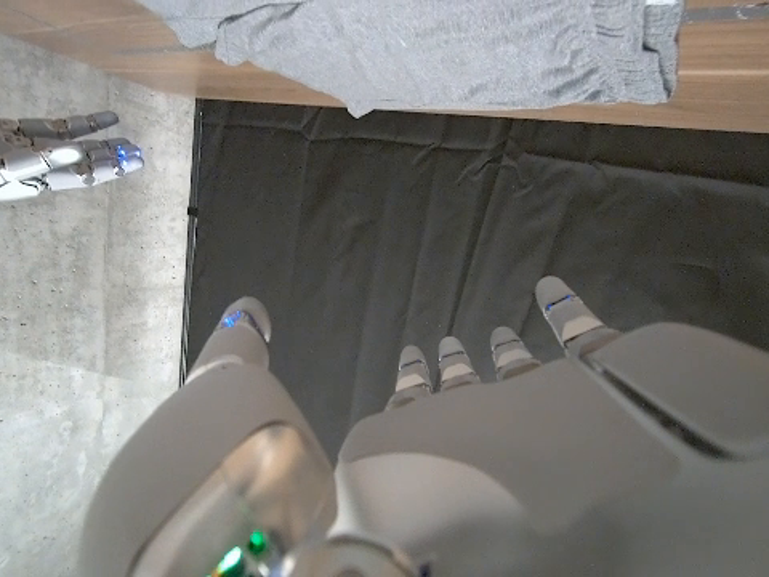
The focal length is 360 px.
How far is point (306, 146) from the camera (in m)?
0.75
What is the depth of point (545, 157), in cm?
53.2
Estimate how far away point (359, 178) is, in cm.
69.0
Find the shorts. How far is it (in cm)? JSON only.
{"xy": [449, 50], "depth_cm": 34.9}
